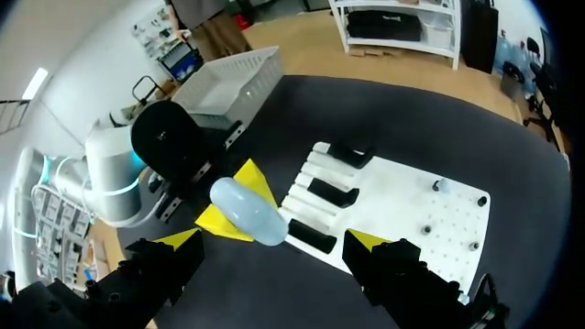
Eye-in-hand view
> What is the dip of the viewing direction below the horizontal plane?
Approx. 53°
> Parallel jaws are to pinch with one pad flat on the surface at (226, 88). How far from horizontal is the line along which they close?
Approx. 88°
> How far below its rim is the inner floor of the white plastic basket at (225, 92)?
Approx. 77 mm
